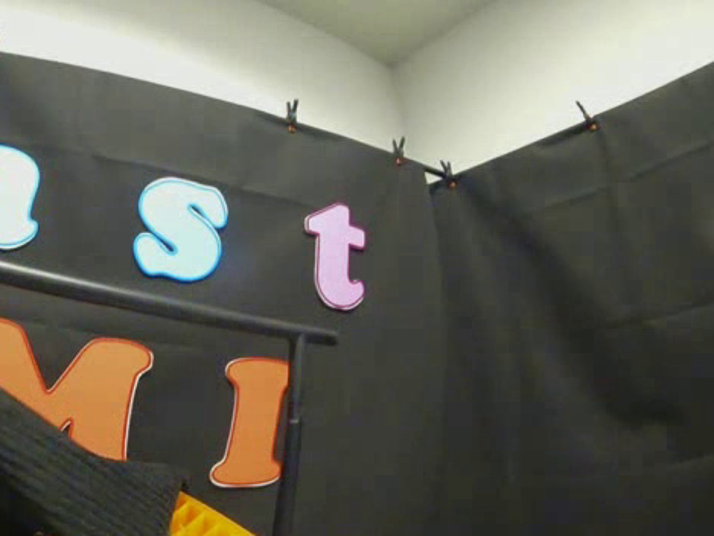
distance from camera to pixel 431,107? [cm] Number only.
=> 256
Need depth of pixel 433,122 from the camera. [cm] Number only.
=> 253
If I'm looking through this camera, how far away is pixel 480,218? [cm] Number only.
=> 154
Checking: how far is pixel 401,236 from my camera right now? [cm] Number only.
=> 144
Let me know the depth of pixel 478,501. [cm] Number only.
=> 121
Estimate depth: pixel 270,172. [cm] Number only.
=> 119
